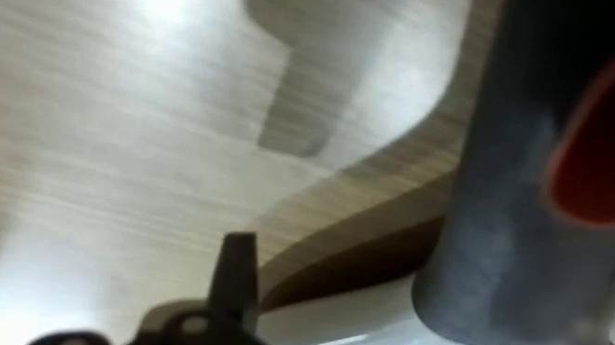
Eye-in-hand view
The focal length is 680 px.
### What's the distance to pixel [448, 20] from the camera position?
10.7 cm.

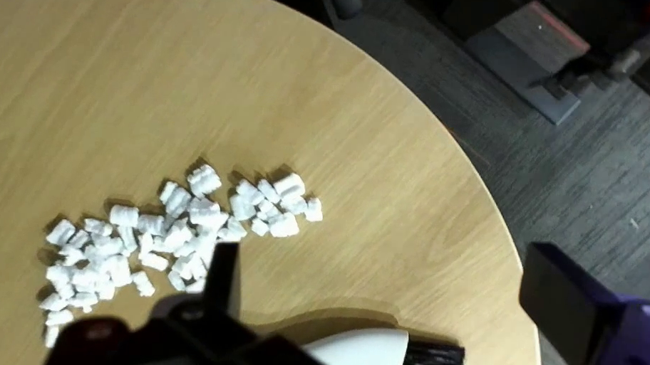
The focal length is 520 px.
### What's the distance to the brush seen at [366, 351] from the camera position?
53.9 cm.

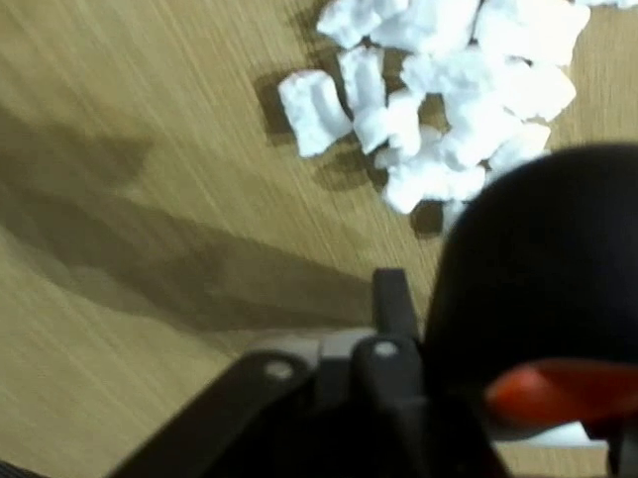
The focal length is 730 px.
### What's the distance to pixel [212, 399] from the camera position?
11.2 cm.

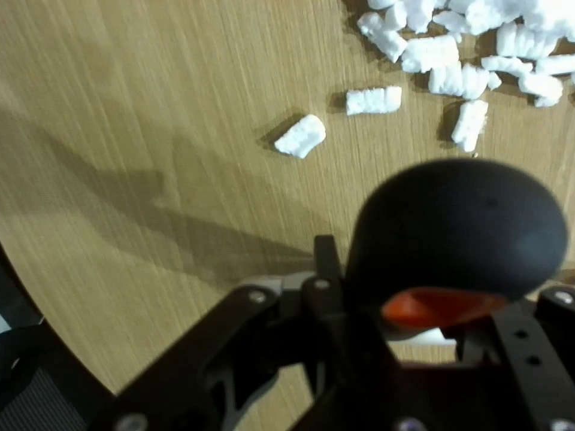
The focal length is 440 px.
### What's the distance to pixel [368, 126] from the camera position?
27.4 cm.

